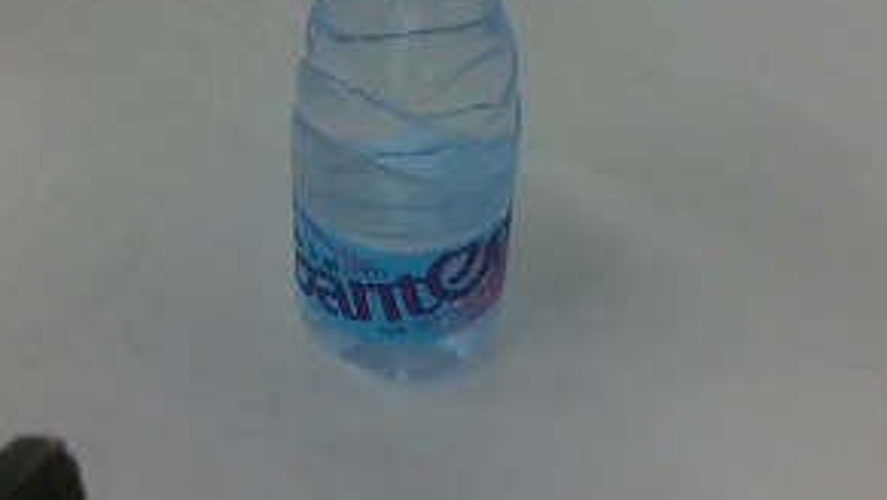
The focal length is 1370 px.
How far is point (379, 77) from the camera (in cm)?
33.9
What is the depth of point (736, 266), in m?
0.455
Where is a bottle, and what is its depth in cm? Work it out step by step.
Position in the image: (409, 80)
Edge pixels: (294, 106), (519, 106)
Size in pixels = 519 - 294 = 225 px
Physical size ~ 5.9 cm
Distance from the camera = focal length * physical size / size in pixels = 1370 * 5.9 / 225 = 35.9 cm
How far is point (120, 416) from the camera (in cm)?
39.9
